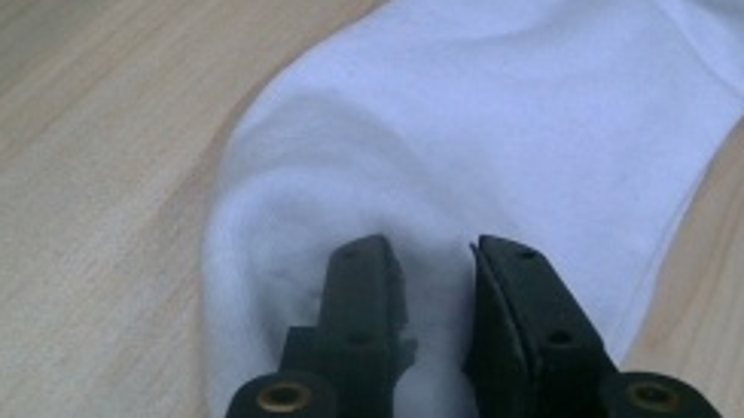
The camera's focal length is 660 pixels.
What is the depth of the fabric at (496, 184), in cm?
13.6
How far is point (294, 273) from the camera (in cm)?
9.7
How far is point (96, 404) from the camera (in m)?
0.098
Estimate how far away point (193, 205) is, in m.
0.116
